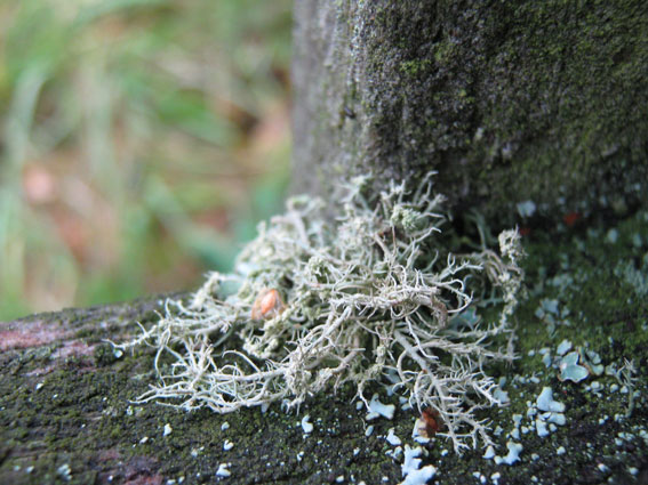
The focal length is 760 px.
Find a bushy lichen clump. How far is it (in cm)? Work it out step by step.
Position in the image: (344, 314)
Endpoints: (121, 345), (519, 287)
Size in pixels = sqrt((519 - 121)^2 + (345 - 287)^2) = 402 px
Actual size ≈ 6.0 cm
Distance = focal length * actual size / size in pixels = 760 * 6.0 / 402 = 11.3 cm
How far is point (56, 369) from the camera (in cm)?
11.2
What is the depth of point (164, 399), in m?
0.110
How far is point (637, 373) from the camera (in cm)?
10.8
